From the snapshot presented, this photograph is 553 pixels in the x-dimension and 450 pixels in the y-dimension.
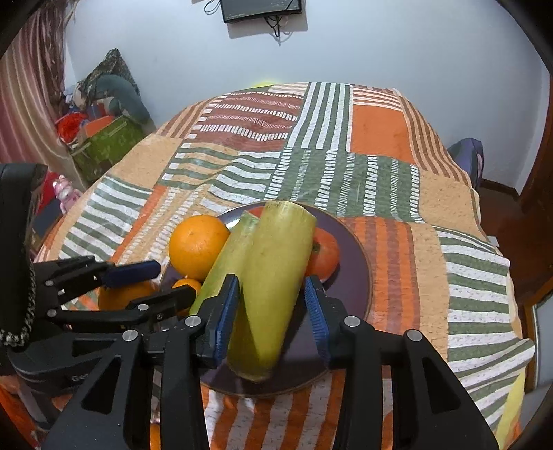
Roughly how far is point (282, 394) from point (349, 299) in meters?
0.084

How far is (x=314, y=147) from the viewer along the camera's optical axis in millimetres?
317

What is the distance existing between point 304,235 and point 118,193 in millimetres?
349

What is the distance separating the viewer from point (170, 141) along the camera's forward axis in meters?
0.363

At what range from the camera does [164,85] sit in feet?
3.368

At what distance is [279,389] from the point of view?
0.111 meters

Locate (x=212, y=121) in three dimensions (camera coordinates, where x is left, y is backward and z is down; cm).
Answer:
(11.4, -37.0, -21.2)

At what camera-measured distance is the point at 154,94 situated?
3.531ft

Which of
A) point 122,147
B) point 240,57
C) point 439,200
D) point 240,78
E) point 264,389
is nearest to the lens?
point 264,389

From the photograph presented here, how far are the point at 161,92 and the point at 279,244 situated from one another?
150.5 cm

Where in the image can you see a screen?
[262,8]

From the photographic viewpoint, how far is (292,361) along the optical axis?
127mm

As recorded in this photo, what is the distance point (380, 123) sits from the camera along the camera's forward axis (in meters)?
0.328

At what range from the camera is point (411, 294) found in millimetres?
150

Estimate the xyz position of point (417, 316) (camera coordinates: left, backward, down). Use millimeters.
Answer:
(-121, -135, 71)

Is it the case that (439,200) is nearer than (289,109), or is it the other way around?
(439,200)

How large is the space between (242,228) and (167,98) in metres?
1.445

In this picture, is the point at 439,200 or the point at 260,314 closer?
the point at 260,314
